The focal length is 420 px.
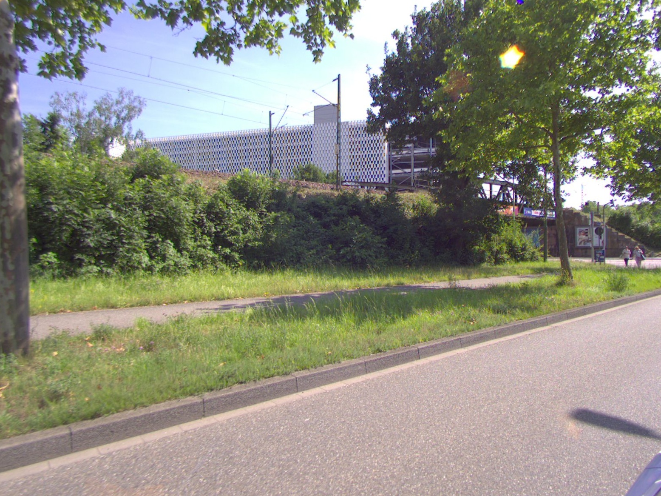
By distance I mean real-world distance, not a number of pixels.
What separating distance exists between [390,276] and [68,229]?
11.6 m

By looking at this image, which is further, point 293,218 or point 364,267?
point 293,218

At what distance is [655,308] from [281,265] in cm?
1322

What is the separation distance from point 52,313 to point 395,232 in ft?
63.3

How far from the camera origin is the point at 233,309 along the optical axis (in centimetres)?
930

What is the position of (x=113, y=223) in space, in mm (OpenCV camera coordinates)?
(-7571, -835, 14802)

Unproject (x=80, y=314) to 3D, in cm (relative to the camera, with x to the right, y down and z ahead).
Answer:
(-523, 134, 887)

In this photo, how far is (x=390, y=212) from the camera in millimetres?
25812

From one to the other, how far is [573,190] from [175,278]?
79.3 feet

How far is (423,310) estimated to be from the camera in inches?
309

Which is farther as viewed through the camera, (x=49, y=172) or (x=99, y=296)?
(x=49, y=172)

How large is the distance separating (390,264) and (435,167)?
31.1 feet

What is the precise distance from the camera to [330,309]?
27.0 ft

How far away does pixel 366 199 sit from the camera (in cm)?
2724

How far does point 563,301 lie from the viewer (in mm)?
9499

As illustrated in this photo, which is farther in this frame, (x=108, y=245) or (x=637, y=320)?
(x=108, y=245)

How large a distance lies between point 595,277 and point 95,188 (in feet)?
58.5

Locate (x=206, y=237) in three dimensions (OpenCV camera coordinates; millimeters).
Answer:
(-5026, -424, 17169)

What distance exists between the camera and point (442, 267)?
2409cm

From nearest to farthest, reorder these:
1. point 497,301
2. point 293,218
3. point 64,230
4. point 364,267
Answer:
point 497,301 → point 64,230 → point 364,267 → point 293,218

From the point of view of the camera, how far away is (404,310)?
817 cm

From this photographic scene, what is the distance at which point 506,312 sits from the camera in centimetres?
817

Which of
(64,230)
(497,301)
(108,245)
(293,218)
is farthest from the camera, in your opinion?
(293,218)
